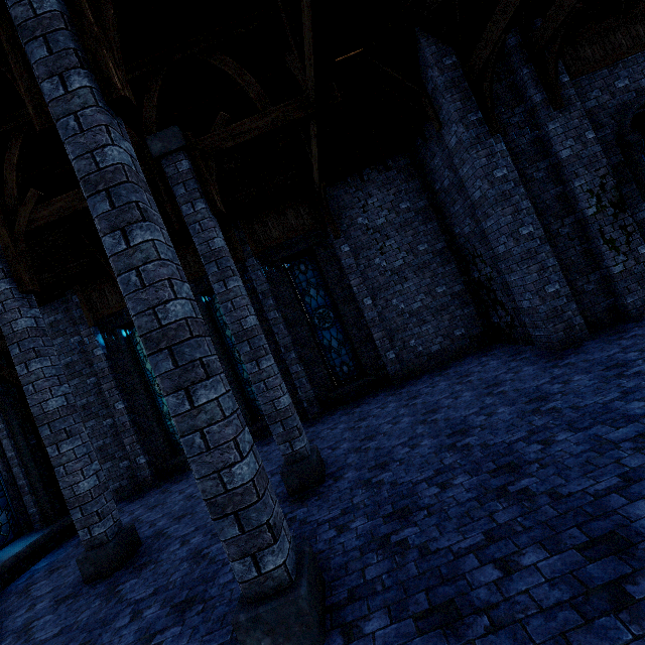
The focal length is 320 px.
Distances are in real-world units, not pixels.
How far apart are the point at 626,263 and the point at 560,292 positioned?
1685mm

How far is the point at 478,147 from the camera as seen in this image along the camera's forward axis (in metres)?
7.66

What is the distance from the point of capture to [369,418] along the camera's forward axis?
845 centimetres

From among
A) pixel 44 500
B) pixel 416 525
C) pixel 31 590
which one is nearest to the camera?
pixel 416 525

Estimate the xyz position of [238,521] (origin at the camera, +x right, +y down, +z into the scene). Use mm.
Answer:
(-768, 1817, 2943)

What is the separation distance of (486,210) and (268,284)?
22.2 feet

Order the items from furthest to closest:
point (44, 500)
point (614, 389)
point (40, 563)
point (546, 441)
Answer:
point (44, 500) → point (40, 563) → point (614, 389) → point (546, 441)

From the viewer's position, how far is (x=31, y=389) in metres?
6.01

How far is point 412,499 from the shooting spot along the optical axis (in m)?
4.35

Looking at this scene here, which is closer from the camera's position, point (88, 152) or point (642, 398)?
point (88, 152)

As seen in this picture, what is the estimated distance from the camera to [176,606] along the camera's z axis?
4.19 metres

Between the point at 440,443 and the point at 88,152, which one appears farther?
the point at 440,443

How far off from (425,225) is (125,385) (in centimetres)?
1161

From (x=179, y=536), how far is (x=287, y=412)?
321 cm

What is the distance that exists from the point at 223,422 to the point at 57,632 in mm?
4966

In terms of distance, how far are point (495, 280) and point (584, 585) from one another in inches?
323

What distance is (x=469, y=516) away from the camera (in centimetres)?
362

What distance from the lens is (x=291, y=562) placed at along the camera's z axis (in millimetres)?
3061

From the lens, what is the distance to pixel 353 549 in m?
3.87

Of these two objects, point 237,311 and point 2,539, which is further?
point 2,539

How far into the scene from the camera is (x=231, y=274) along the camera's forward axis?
6.12 metres

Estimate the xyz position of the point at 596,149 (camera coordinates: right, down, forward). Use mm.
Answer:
(6483, -4095, 7641)

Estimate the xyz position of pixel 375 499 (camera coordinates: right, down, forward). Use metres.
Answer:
(0.77, 2.58, 4.71)
